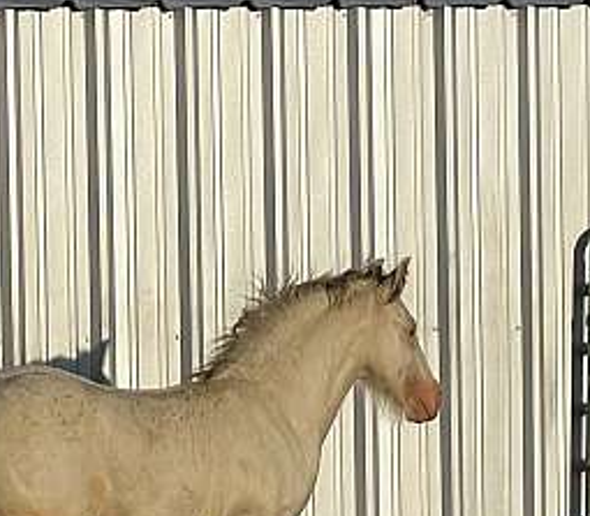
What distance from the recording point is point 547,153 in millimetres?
12632

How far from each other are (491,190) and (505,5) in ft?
2.78

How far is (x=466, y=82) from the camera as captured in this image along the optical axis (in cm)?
1250

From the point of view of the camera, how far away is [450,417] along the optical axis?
41.0ft

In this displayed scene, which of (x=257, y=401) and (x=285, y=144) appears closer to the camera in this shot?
(x=257, y=401)

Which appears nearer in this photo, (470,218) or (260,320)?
(260,320)

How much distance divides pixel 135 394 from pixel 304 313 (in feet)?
2.61

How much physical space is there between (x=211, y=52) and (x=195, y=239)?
84 cm

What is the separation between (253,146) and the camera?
40.2 ft

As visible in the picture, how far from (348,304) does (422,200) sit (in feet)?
6.08

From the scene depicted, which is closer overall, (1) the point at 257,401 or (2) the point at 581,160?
(1) the point at 257,401

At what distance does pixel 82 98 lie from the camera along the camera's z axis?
12020 millimetres

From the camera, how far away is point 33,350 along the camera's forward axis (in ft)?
39.2

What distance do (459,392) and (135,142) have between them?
1.88m

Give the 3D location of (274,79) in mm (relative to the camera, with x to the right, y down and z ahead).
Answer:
(-93, -796, 12254)

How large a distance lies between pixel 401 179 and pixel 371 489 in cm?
141

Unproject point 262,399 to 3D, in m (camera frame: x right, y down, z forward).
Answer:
(-0.12, 0.54, 10.42)

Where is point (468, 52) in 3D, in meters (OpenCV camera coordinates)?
(0.79, -0.94, 12.50)

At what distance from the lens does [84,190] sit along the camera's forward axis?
474 inches

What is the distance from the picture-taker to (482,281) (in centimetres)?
1254

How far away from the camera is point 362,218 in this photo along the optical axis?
1238cm
